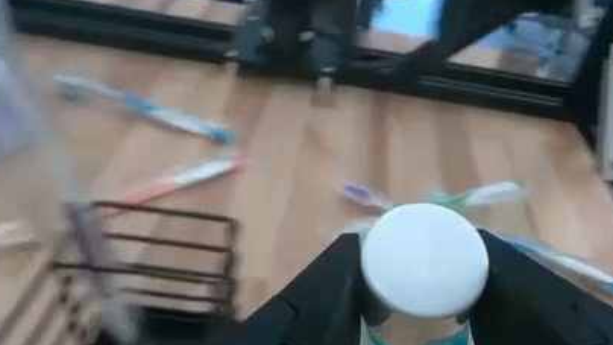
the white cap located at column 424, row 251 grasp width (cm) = 2
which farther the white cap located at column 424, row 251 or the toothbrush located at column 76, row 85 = toothbrush
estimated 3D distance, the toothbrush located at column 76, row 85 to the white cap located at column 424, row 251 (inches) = 19
